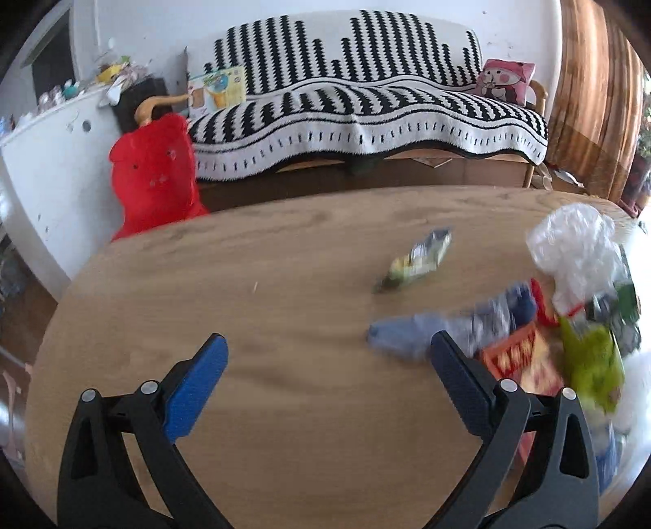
> Tell me: the round wooden table at (285,293) or the red bag at (155,171), which is nearer the camera?
the round wooden table
> What distance is the small green-yellow wrapper at (415,261) from the camera at (mm)? A rough figure will do.
192mm
> What's the depth to the black-and-white striped sofa at (365,102) (mm)? A rough figure will do.
639mm
> What distance separates the spot at (183,320) from the camera (mm)? A rough figure will do.
187mm
> Which is further off, the red packet at (520,358) or the spot at (284,156)?
the spot at (284,156)
> Depth to the spot at (407,288), please. Give it in mm. A rough figure will do.
190mm
> distance camera the spot at (402,88)
Give it in mm. A rough figure will do.
724mm
> Guess how far the spot at (302,102) is from the lens. Give it in mm. A rough figure will do.
653mm
